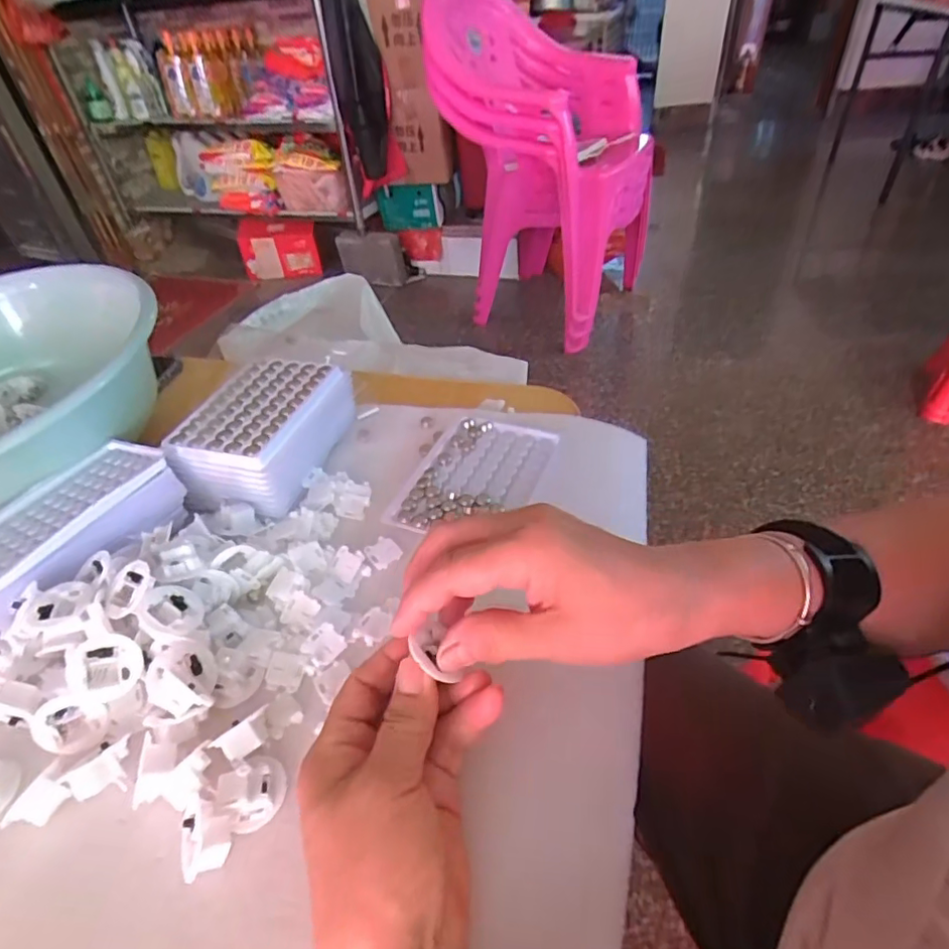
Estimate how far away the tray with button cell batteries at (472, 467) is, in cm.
42.1
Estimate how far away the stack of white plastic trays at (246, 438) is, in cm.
43.9
